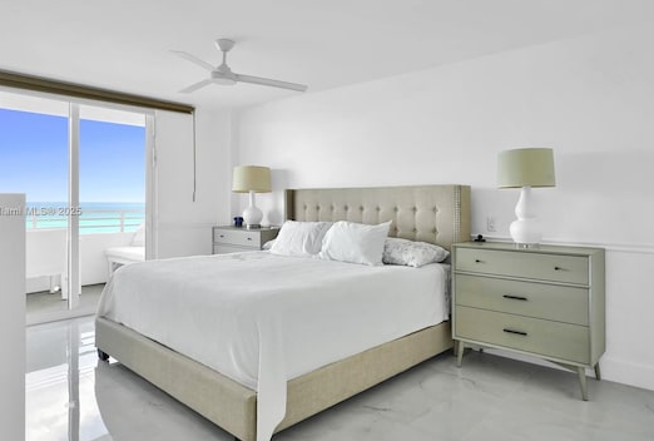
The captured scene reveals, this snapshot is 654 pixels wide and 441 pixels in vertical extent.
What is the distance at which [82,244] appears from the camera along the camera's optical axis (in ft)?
18.3

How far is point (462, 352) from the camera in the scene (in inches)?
131

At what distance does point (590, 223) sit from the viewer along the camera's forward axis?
3.09 meters

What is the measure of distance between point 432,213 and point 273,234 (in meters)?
1.85

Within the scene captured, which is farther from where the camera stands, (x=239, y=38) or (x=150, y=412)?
(x=239, y=38)

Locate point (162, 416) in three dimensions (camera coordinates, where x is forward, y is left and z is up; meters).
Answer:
(2.44, 0.90, -1.07)

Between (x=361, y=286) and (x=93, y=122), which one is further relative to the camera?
(x=93, y=122)

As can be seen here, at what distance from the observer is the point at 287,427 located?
2281 mm

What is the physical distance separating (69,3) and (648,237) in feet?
12.5

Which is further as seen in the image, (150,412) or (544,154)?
(544,154)

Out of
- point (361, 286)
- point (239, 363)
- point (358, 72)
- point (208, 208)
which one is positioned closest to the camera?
point (239, 363)

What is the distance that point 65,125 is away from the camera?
451 cm

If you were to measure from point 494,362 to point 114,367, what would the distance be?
2.75 m

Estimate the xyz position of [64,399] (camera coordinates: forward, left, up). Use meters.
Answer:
(2.66, 1.56, -1.06)

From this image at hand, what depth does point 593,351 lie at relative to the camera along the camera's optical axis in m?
2.71

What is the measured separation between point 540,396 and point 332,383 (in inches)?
53.0

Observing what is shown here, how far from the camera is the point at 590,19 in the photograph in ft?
9.29

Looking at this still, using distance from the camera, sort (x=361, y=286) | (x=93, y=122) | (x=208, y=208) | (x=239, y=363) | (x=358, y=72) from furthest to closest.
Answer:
1. (x=208, y=208)
2. (x=93, y=122)
3. (x=358, y=72)
4. (x=361, y=286)
5. (x=239, y=363)

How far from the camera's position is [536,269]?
113 inches

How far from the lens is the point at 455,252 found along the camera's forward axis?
325 cm

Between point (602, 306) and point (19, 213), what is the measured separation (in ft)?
10.6

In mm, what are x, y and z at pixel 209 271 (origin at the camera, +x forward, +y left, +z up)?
(3020, 793, -342)

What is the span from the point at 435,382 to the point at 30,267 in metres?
4.24
